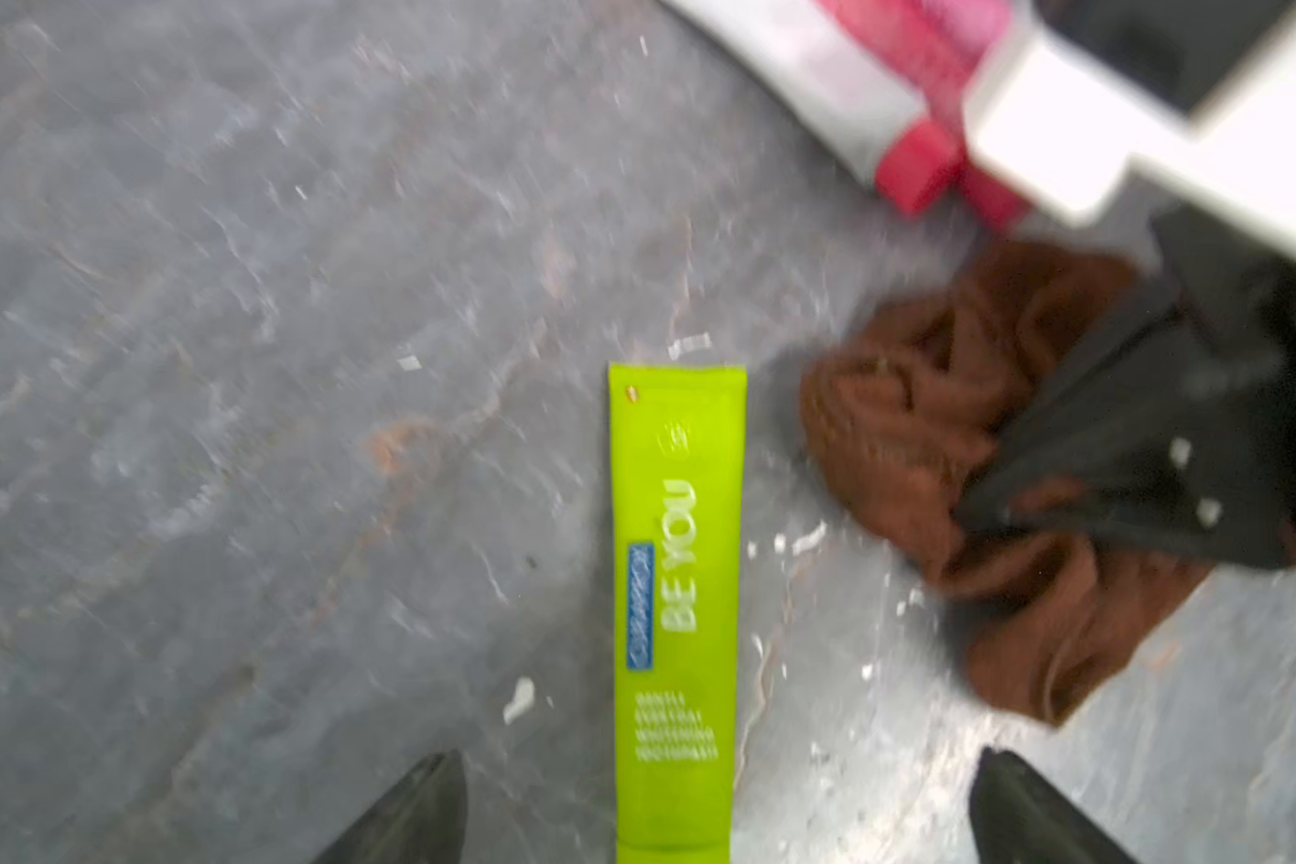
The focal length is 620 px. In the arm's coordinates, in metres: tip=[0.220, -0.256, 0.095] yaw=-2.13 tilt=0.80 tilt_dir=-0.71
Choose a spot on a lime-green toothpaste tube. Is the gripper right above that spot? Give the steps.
Lime-green toothpaste tube: pixel (675, 408)
Where the gripper would land: (676, 725)
Offset right in the image ~ -0.001 m
Offset up in the image ~ 0.086 m
Image right, in the arm's axes = (cos(yaw), sin(yaw)) = (cos(-2.13), sin(-2.13)) = (-0.531, -0.848)
Image up, in the arm's axes = (-sin(yaw), cos(yaw)) = (0.848, -0.531)
Move = offset right * image right + offset up * image up = -0.001 * (-0.531, -0.848) + 0.086 * (0.848, -0.531) = (0.073, -0.045) m
New position = tip + move = (0.220, -0.256) + (0.073, -0.045) = (0.293, -0.301) m
Length of the move = sqrt(0.073**2 + (-0.045)**2) = 0.086 m
Lined up (within 0.02 m)? 0.086 >= 0.02, so no
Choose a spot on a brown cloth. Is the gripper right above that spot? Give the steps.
Brown cloth: pixel (906, 400)
Where the gripper would land: (676, 725)
Offset right in the image ~ 0.070 m
Offset up in the image ~ 0.086 m
Image right, in the arm's axes = (cos(yaw), sin(yaw)) = (cos(-2.13), sin(-2.13)) = (-0.531, -0.848)
Image up, in the arm's axes = (-sin(yaw), cos(yaw)) = (0.848, -0.531)
Move = offset right * image right + offset up * image up = 0.070 * (-0.531, -0.848) + 0.086 * (0.848, -0.531) = (0.036, -0.105) m
New position = tip + move = (0.220, -0.256) + (0.036, -0.105) = (0.256, -0.361) m
Length of the move = sqrt(0.036**2 + (-0.105)**2) = 0.111 m
Lined up (within 0.02 m)? 0.111 >= 0.02, so no
